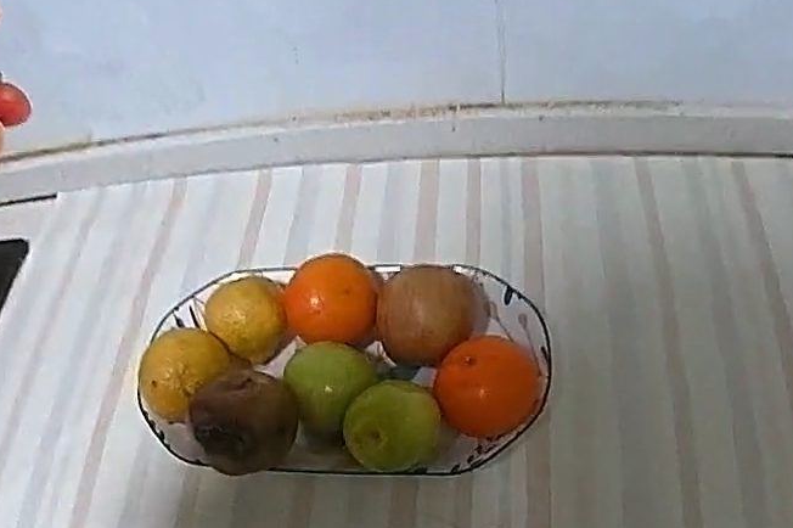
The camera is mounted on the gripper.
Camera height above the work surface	43 centimeters
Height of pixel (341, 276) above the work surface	6 centimeters
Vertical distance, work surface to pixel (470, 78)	7 centimeters
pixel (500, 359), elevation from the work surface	6 centimeters
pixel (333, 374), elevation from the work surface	6 centimeters
